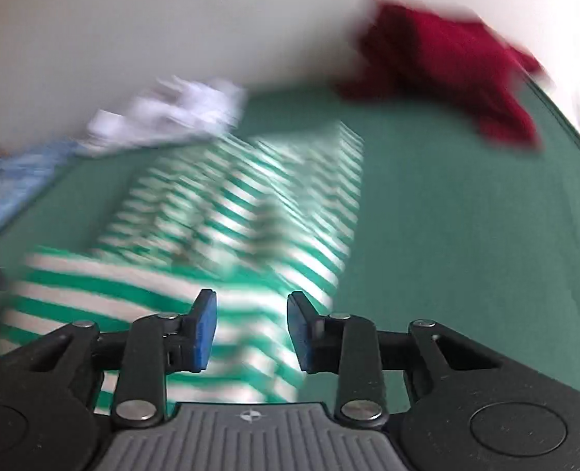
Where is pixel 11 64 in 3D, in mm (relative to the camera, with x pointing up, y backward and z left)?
(410, -693, 676)

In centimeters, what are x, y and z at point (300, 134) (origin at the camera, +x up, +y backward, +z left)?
(12.7, -47.3, -1.5)

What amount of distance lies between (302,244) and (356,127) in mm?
228

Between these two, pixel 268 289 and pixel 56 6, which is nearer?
pixel 268 289

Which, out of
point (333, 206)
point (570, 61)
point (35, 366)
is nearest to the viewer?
point (35, 366)

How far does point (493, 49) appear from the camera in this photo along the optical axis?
396mm

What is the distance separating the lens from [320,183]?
36.6 cm

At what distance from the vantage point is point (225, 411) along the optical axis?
0.058m

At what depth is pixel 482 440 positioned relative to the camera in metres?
0.050

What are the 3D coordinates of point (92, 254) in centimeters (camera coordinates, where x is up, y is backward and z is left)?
(-2.3, -37.6, 21.0)

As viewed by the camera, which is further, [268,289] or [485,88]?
[485,88]

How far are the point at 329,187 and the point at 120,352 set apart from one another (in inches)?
11.78

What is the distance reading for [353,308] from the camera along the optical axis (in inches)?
10.18

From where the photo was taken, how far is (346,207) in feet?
1.121

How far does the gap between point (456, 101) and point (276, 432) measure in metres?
0.465

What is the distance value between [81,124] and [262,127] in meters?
0.530

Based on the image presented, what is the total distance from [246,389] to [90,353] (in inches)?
5.65

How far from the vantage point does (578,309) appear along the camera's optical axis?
0.204m

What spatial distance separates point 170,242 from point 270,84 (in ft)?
1.425

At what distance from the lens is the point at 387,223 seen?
31.5cm

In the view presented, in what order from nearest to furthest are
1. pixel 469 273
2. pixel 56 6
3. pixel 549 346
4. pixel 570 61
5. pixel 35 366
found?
pixel 35 366, pixel 549 346, pixel 469 273, pixel 570 61, pixel 56 6

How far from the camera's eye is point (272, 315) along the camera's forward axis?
0.238 metres

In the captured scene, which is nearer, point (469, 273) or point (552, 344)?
point (552, 344)
